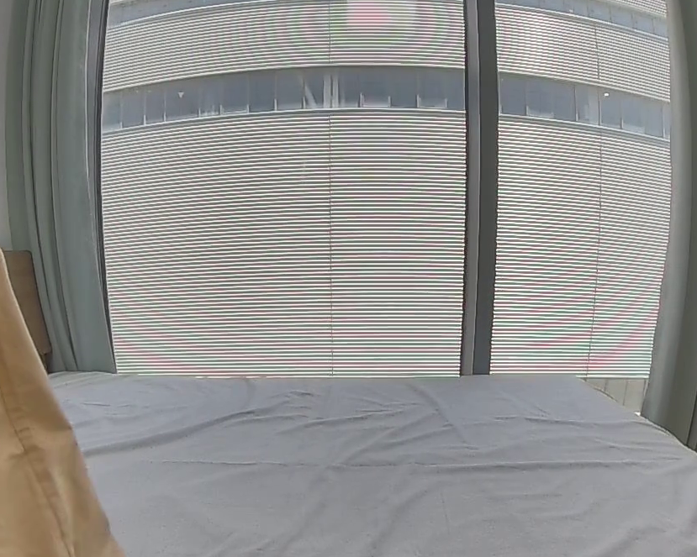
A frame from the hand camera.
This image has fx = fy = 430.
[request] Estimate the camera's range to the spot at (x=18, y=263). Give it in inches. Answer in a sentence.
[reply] Measured from the camera, the spot at (x=18, y=263) is 54.4 inches away.
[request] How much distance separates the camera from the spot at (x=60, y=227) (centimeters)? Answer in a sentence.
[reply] Seen from the camera, the spot at (x=60, y=227) lies at a depth of 141.5 centimeters.
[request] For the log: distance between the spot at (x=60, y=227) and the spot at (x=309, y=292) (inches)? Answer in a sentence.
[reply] Between the spot at (x=60, y=227) and the spot at (x=309, y=292), the distance is 36.8 inches.
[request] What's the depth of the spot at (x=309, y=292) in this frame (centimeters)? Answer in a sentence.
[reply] The distance from the camera to the spot at (x=309, y=292) is 158.4 centimeters.
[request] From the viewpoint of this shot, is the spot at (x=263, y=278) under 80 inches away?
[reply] yes
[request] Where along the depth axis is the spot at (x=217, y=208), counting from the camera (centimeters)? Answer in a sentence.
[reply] Along the camera's viewing axis, the spot at (x=217, y=208) is 158.5 centimeters out.
